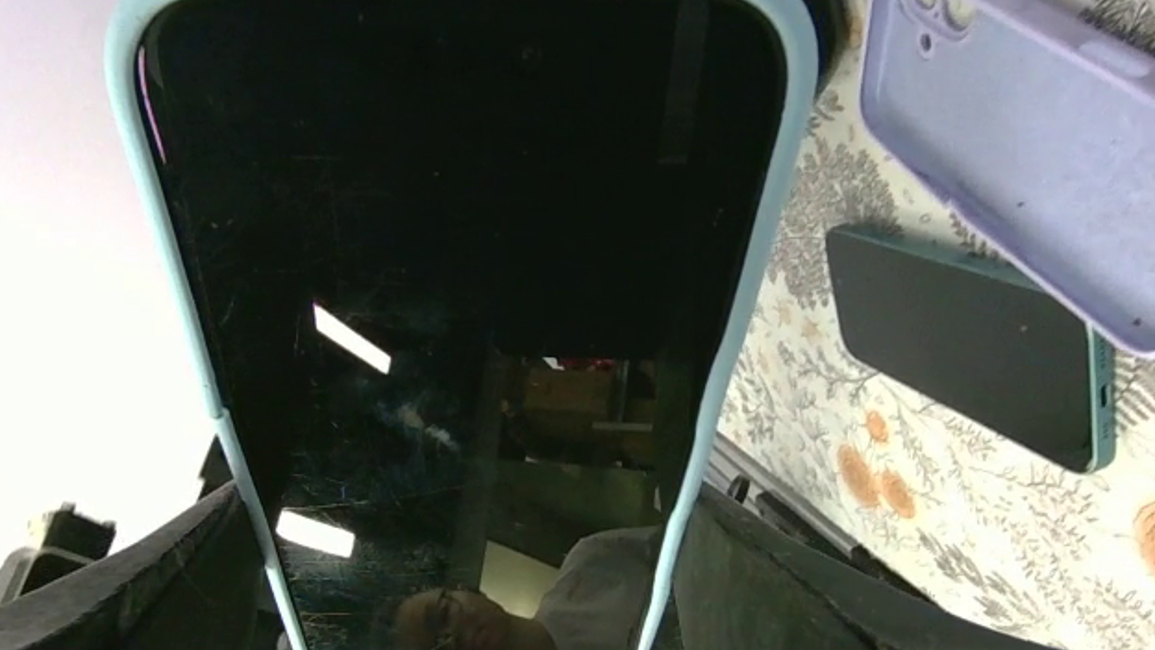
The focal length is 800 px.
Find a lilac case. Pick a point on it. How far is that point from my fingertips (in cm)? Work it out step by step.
Where the fingertips would meet: pixel (467, 487), depth ≈ 14.9 cm
Lilac case: pixel (1072, 143), depth ≈ 23.6 cm
Ahead = object depth - fingertip depth = 23.6 - 14.9 = 8.7 cm
Right of the fingertips ≈ 18.0 cm
Down from the fingertips ≈ -9.1 cm
Straight-line distance = sqrt(ahead^2 + right^2 + down^2) = sqrt(8.7^2 + 18.0^2 + (-9.1)^2) = 22.0 cm
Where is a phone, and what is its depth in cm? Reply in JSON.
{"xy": [952, 323], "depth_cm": 31.5}
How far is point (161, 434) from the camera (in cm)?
78.5
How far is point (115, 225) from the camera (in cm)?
72.4
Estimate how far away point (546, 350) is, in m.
0.103
